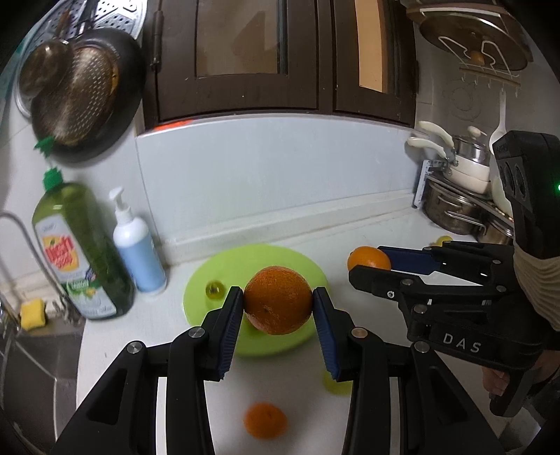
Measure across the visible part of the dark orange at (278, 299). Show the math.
True span ≈ 4.0 cm
Edge pixels: (278, 265), (278, 335)
Span in pixels = 335 - 265 = 70 px
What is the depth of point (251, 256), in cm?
39.0
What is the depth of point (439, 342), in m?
0.07
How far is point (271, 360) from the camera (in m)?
0.24
